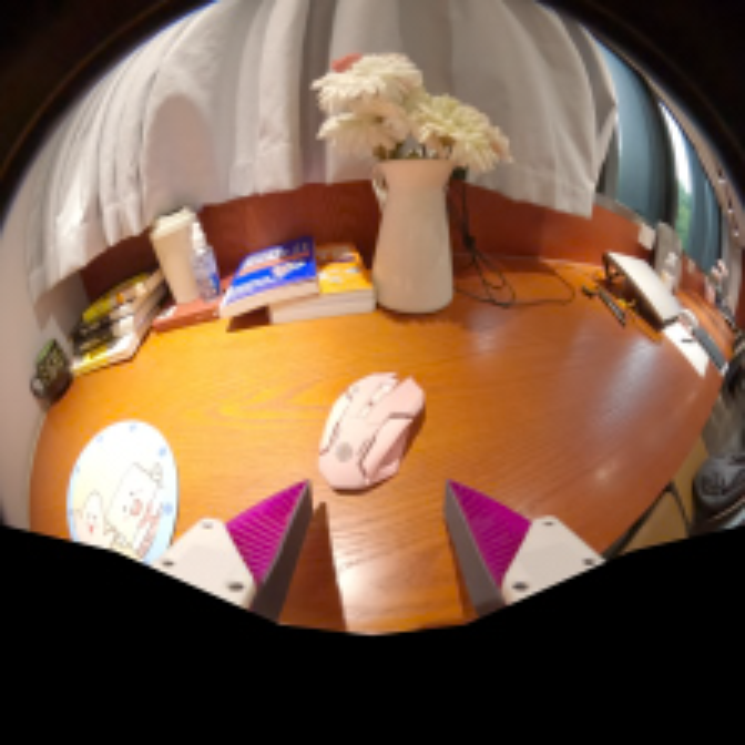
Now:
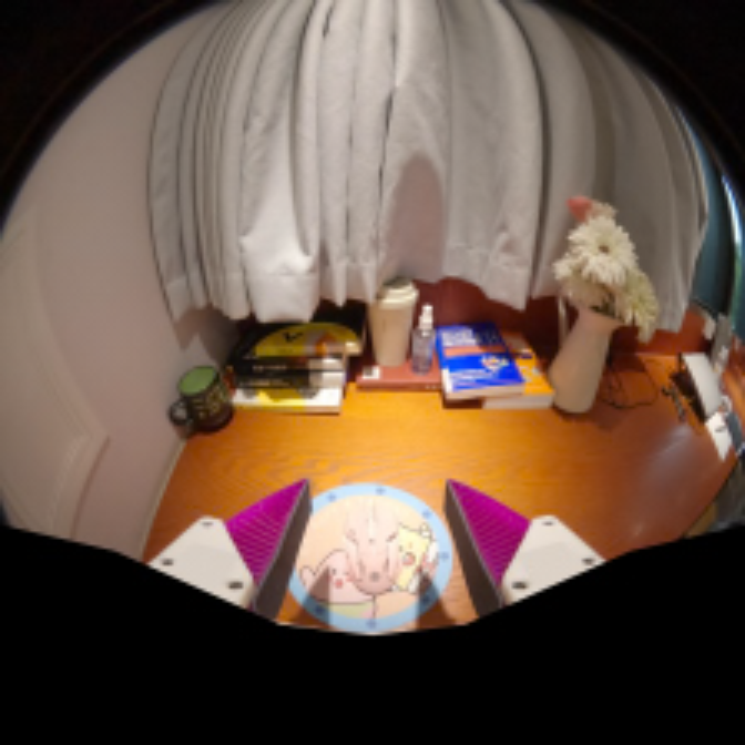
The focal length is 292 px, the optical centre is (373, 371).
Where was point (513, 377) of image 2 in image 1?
[302, 275]
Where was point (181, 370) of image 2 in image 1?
[38, 348]
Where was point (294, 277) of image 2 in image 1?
[75, 232]
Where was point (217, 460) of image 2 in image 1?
[56, 422]
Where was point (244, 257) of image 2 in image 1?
[56, 232]
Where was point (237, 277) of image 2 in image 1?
[52, 249]
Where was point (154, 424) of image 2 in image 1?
[21, 396]
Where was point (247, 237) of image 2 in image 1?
[60, 216]
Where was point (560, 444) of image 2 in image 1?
[383, 351]
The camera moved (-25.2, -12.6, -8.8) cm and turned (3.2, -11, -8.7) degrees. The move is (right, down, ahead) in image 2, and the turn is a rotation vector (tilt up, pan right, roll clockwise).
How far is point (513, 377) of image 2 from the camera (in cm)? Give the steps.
Match in image 1: (302, 275)
Lens distortion: too large to triangulate
Depth by eye ≈ 47.6 cm
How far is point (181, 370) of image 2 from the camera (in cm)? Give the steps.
Match in image 1: (38, 348)
Lens distortion: too large to triangulate
Depth by eye ≈ 45.6 cm
